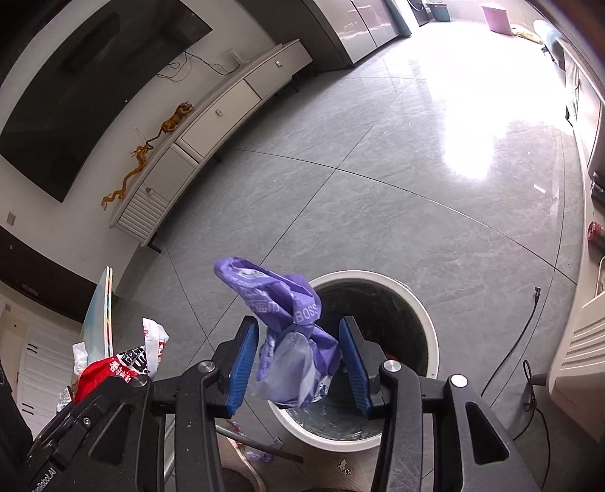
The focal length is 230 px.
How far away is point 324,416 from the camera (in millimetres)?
314

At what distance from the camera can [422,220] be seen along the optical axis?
56.8 cm

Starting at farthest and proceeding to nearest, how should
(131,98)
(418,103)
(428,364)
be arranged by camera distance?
(131,98) > (418,103) > (428,364)

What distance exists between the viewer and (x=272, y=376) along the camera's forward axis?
100mm

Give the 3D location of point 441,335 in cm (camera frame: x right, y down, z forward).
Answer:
(31.8, 16.1, 43.1)

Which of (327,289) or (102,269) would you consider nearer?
(327,289)

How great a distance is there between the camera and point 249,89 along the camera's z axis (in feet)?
3.905

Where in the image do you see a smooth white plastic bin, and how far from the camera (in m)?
(427, 322), 0.241 m

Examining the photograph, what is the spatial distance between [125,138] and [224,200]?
90.8 cm

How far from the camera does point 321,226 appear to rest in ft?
2.430

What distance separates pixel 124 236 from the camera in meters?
1.373

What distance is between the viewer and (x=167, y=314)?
3.378 ft

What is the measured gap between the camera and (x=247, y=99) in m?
1.224

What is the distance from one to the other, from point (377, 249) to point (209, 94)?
1473 millimetres

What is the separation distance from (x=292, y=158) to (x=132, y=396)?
1088 mm

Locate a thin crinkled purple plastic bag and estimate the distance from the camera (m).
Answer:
[291, 325], 0.111 m

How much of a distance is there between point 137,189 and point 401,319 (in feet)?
4.746

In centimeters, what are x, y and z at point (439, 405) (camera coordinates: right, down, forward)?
(5.2, 5.3, 6.3)
